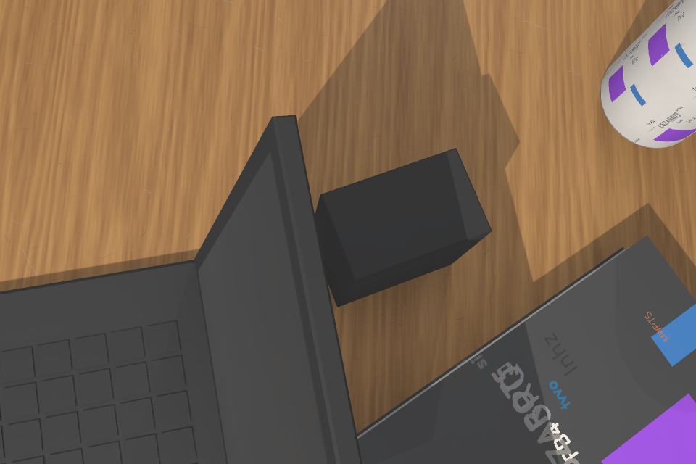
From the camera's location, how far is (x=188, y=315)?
16.93 inches

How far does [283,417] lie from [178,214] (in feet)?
0.663

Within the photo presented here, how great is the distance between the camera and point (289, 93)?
0.480 meters

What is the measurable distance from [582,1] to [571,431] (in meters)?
0.279

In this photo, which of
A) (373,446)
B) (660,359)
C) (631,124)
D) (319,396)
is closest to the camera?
(319,396)

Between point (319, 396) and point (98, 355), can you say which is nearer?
point (319, 396)

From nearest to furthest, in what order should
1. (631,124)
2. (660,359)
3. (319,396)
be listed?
(319,396) → (660,359) → (631,124)

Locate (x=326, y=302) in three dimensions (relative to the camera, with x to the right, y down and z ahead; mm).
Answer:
(-7, 22, 243)

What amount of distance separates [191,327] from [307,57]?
181 mm

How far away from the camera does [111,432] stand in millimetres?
410

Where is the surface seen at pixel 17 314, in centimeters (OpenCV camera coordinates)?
(-17.7, 4.4, 42.0)

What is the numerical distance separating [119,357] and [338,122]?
18.7 cm

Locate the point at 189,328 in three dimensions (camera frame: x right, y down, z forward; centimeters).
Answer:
(-8.6, 5.3, 42.8)

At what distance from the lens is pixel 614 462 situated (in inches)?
16.41

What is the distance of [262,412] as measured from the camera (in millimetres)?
316

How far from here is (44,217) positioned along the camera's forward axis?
0.446m

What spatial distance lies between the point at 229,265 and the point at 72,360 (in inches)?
5.14

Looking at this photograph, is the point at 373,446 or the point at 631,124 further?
the point at 631,124

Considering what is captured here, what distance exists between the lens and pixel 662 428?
42.4 centimetres

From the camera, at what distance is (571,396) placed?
0.423 metres

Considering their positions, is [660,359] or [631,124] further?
[631,124]

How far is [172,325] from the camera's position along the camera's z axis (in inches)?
16.80

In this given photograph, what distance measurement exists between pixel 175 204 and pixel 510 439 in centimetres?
22.8
